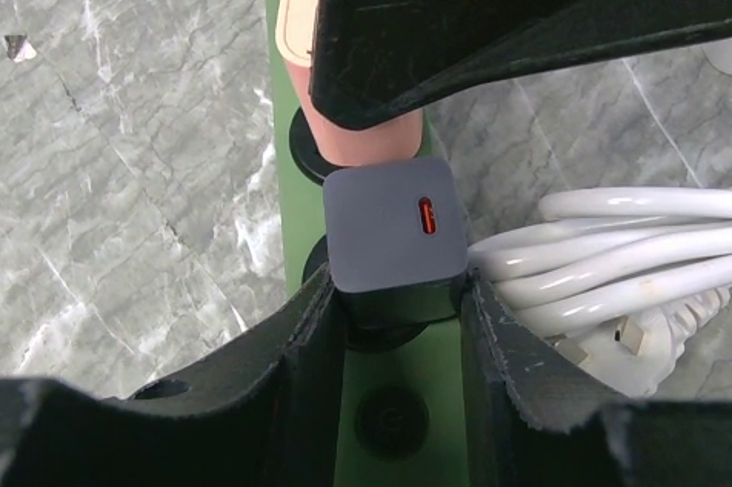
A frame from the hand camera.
### What does the grey adapter at (395, 226) measure across? Use millimeters. Tell me briefly.
29 mm or so.

### Find the distance between the grey adapter at (395, 226) and the camera. Use millimeters. Tell me briefly.
Around 129 mm.

